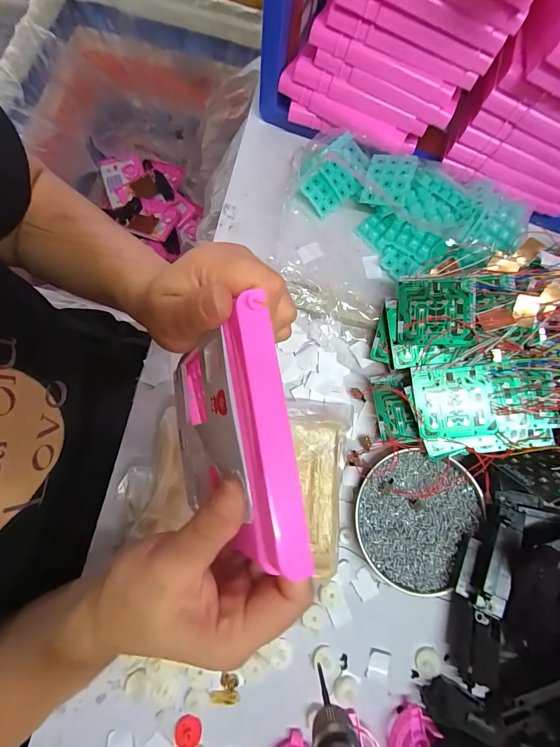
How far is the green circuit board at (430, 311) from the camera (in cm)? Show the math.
Endpoints: (396, 311), (474, 311)
Actual size ≈ 8.1 cm
Apparent size = 474 - 396 = 78 px
Focal length ≈ 330 px
Depth = focal length · actual size / apparent size = 330 · 8.1 / 78 = 34.3 cm
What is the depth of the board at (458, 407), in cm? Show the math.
Endpoints: (414, 402), (491, 402)
Actual size ≈ 7.8 cm
Apparent size = 491 - 414 = 77 px
Depth = focal length · actual size / apparent size = 330 · 7.8 / 77 = 33.4 cm
